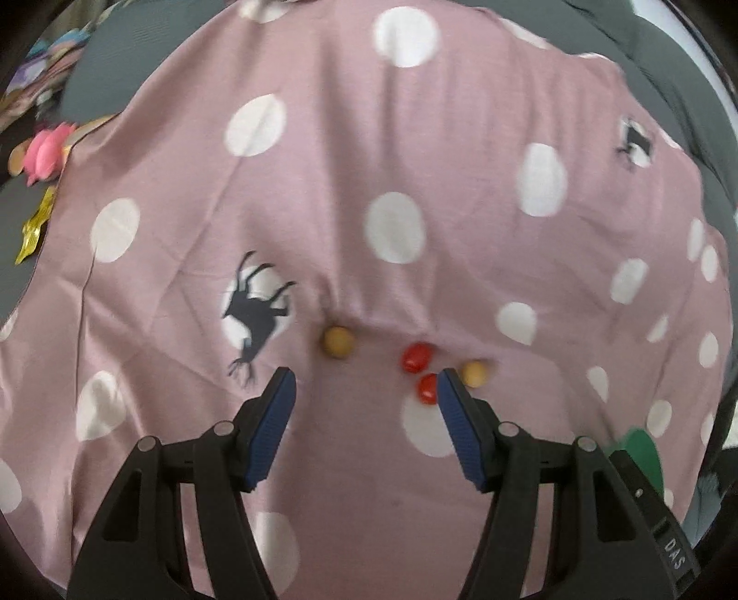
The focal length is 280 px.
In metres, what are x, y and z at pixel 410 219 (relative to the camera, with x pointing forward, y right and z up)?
(0.271, 0.040, 0.082)

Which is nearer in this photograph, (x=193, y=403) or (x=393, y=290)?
(x=193, y=403)

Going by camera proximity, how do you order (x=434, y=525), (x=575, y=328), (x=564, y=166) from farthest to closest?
(x=575, y=328)
(x=564, y=166)
(x=434, y=525)

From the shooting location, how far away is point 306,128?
0.213 m

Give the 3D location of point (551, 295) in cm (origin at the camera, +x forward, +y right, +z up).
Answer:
(30.0, 22.6, 0.9)

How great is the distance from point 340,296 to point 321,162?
11.3 centimetres

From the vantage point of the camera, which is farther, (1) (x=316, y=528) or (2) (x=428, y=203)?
(2) (x=428, y=203)

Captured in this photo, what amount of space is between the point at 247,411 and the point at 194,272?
0.191m

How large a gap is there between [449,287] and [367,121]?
0.184m

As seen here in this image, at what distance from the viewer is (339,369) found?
23.6 centimetres

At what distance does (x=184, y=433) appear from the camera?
0.159 m

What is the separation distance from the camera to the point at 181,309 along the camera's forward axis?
0.680 feet

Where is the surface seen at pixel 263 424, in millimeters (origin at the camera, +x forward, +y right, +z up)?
(79, -34, -39)

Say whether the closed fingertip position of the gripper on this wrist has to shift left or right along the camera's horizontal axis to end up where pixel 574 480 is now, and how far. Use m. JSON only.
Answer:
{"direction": "right", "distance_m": 0.057}

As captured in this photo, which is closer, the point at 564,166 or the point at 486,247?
the point at 564,166

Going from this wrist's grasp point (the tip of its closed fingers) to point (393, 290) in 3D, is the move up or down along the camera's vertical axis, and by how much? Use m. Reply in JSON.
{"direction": "up", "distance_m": 0.045}

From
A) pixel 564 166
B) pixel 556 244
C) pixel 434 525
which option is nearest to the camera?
pixel 434 525

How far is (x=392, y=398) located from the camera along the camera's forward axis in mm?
235

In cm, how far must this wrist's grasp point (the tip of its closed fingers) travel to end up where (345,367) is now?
11.2

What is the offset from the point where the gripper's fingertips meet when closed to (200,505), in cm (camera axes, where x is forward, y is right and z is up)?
(-8.7, -3.9, -1.2)

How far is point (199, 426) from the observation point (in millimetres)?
167

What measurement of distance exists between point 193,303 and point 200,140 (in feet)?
0.563

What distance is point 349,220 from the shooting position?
233 mm

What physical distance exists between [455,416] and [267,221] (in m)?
0.226

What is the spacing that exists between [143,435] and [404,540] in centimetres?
20.9

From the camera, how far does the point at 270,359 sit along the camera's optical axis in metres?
0.185

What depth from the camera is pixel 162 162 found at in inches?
8.40
